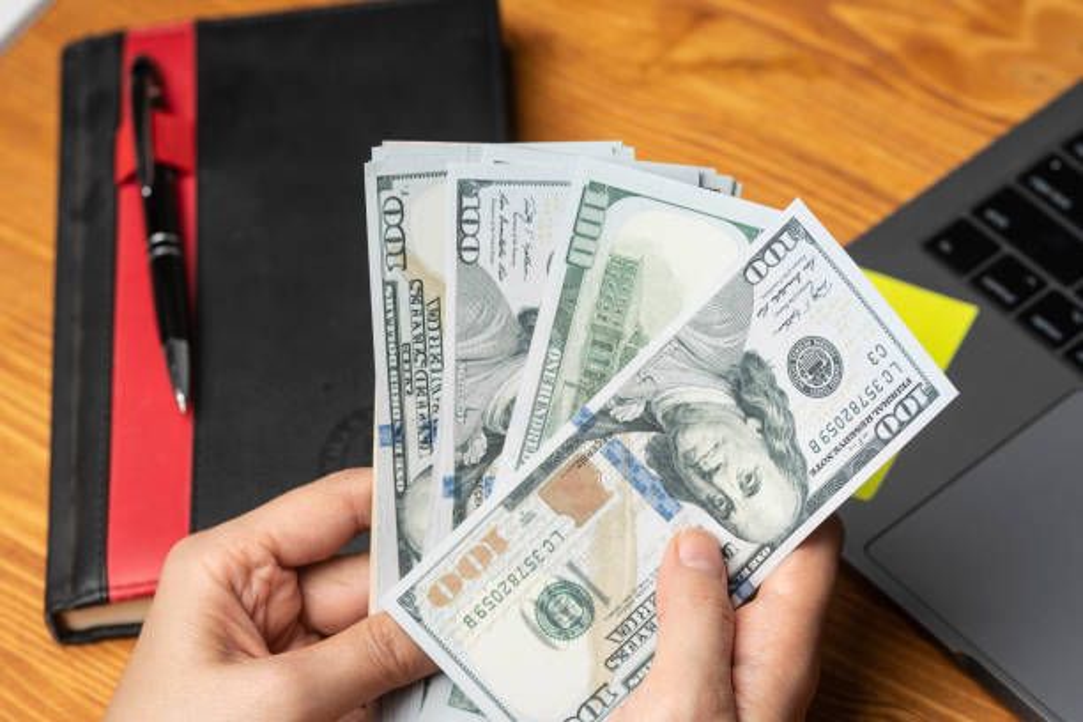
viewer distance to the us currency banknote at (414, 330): 22.5 inches
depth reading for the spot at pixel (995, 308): 24.9 inches
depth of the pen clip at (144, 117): 27.3 inches
